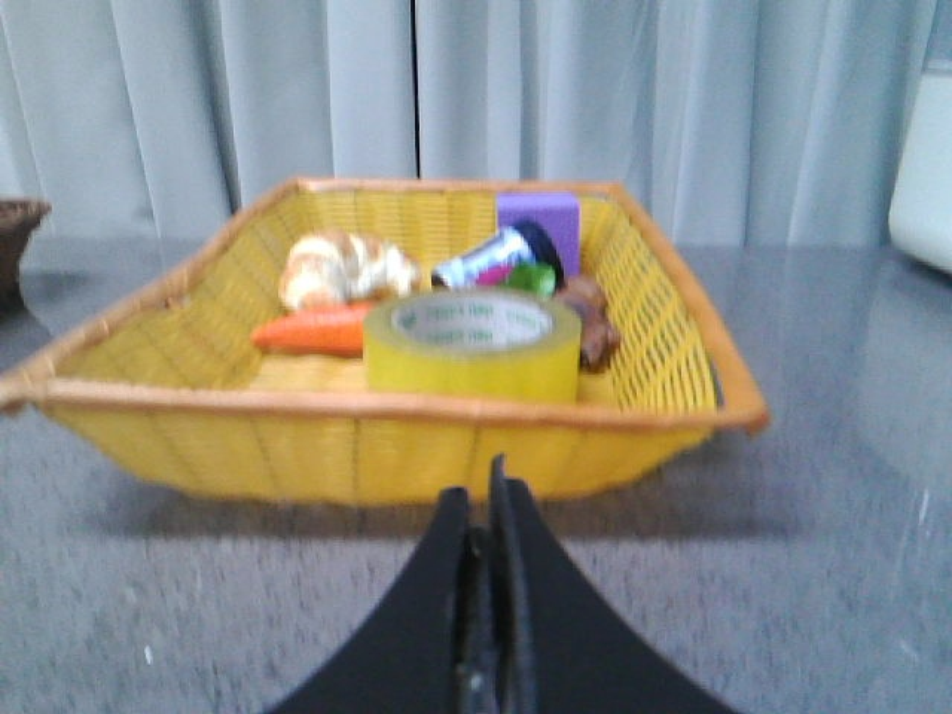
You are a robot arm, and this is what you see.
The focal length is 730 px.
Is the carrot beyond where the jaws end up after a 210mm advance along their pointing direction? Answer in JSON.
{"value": true}

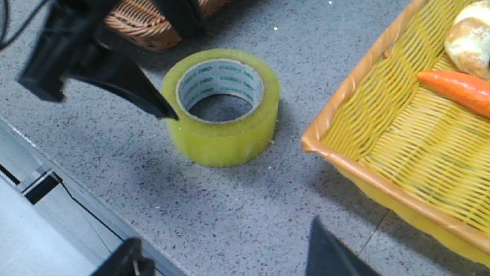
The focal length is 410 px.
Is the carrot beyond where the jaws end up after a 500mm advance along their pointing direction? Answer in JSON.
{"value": false}

